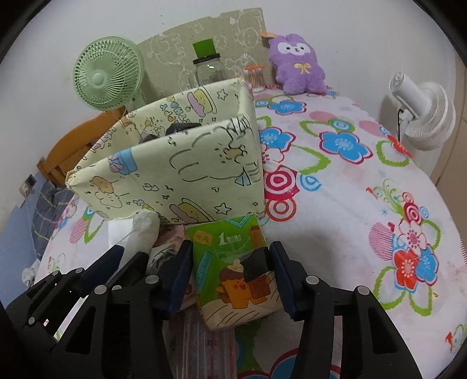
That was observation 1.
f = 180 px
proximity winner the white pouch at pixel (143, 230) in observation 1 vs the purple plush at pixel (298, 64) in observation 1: The white pouch
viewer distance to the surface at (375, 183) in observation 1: 15.6cm
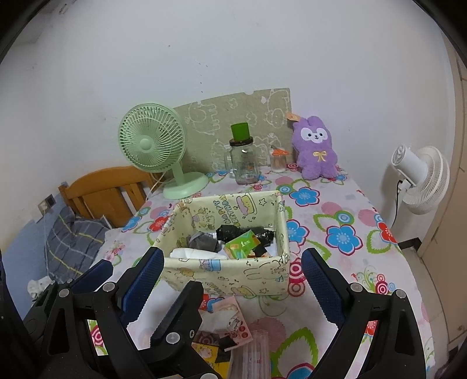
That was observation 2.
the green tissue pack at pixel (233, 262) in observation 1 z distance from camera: 10.8cm
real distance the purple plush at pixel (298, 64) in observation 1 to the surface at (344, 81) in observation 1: 26.0cm
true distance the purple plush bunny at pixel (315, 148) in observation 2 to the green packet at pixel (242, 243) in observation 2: 38.6cm
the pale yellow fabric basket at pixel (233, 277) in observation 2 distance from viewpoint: 21.7cm
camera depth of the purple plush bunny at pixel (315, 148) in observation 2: 48.7cm
